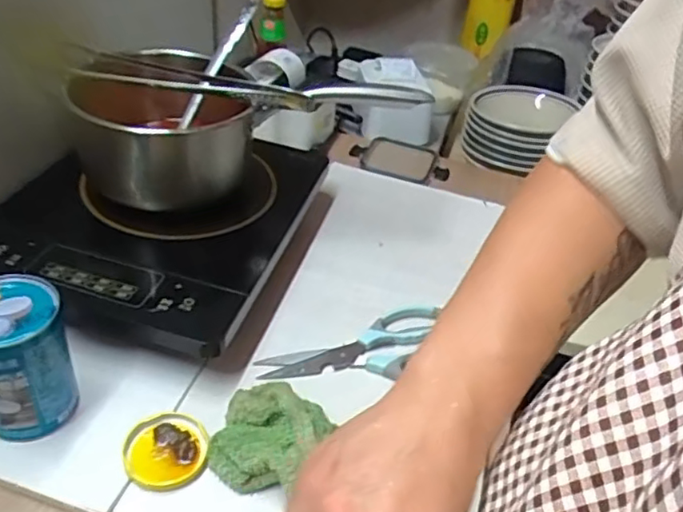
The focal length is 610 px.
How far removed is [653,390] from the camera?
0.229m

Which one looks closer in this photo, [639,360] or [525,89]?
[639,360]

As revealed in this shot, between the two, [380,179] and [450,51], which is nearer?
[380,179]

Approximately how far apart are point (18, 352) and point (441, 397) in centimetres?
30.5

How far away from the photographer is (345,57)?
1.098 m

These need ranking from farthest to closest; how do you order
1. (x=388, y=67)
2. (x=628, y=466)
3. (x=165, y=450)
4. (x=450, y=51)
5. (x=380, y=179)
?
(x=450, y=51) → (x=388, y=67) → (x=380, y=179) → (x=165, y=450) → (x=628, y=466)

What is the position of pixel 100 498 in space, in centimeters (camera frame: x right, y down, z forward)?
(-18.1, 18.2, 45.5)

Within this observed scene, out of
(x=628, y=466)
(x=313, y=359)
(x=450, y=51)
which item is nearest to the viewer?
(x=628, y=466)

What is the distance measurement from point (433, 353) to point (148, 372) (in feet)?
1.069

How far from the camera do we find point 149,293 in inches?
21.70

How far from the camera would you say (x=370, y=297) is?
2.192 feet

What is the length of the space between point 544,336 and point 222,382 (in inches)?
12.55

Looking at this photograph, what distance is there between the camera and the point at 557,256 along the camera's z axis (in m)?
0.339

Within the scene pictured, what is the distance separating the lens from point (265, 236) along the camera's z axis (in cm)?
72.9

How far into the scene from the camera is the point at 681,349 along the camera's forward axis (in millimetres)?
226

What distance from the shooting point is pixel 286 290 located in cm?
65.6

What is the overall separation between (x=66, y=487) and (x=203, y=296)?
186 millimetres

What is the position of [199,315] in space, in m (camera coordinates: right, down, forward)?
(-0.126, 0.053, 0.537)

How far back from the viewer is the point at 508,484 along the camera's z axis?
11.80 inches

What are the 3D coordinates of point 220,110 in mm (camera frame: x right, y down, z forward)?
(-143, -172, 718)

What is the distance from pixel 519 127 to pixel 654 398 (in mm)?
808

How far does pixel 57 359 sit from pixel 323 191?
1.328ft
